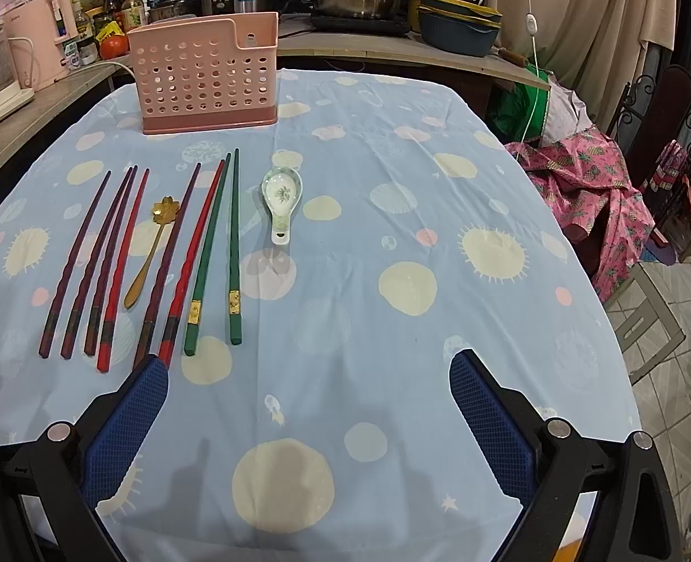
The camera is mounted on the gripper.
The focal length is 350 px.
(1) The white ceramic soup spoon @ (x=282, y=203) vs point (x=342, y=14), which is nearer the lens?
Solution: The white ceramic soup spoon @ (x=282, y=203).
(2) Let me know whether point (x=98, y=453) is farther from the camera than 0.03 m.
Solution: Yes.
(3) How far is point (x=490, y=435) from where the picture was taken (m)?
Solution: 0.086 m.
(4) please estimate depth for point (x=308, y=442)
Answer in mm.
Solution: 176 mm.
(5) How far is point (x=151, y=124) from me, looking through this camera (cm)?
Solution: 36.9 cm.
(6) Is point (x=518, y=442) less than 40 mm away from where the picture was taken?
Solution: No.
